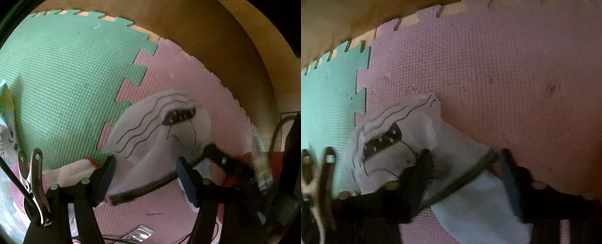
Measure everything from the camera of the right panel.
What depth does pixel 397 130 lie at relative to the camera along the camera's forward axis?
0.456 feet

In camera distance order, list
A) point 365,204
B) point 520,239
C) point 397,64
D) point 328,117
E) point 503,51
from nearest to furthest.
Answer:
1. point 365,204
2. point 520,239
3. point 503,51
4. point 397,64
5. point 328,117

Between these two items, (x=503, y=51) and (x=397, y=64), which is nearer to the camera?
(x=503, y=51)

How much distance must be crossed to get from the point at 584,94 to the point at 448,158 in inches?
4.95

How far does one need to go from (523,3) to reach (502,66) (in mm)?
77

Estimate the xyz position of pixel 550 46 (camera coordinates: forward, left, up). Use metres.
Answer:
(0.123, -0.087, 0.066)

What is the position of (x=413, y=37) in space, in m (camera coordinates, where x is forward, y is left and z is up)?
(0.168, 0.043, 0.092)

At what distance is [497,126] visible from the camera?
0.136 metres

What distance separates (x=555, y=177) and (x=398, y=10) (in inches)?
9.21

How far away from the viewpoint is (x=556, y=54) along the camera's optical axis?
0.121m

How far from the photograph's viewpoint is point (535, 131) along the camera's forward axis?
126mm

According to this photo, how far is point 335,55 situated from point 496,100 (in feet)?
0.846

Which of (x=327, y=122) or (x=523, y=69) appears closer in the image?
(x=523, y=69)

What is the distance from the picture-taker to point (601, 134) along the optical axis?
105 millimetres

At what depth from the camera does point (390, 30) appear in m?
0.181

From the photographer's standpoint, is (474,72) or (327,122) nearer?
(474,72)

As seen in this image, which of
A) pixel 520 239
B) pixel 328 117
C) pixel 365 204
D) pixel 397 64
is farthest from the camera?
pixel 328 117

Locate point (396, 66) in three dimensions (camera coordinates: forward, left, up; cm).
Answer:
(17.2, 6.0, 5.9)

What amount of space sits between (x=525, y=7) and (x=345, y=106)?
24.3 centimetres

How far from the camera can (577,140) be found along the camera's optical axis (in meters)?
0.113

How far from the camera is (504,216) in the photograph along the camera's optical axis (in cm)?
11.4

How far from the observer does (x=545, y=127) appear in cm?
12.3

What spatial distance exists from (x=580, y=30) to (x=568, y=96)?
0.072 meters
